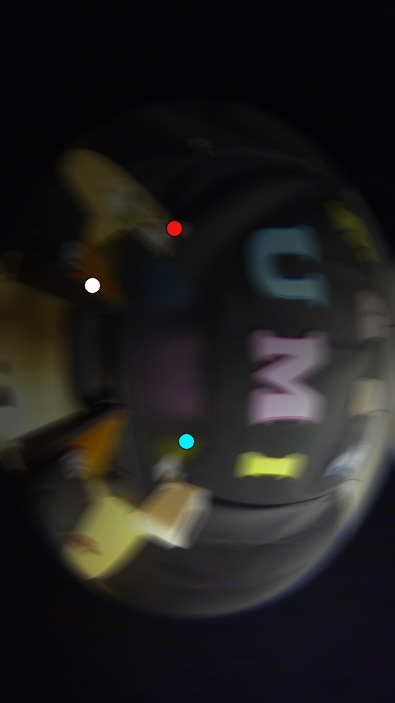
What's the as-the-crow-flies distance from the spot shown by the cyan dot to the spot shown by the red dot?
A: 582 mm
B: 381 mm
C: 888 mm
B: 381 mm
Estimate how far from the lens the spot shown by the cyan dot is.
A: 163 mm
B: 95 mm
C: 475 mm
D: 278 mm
D: 278 mm
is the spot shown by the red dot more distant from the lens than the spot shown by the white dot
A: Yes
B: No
A: Yes
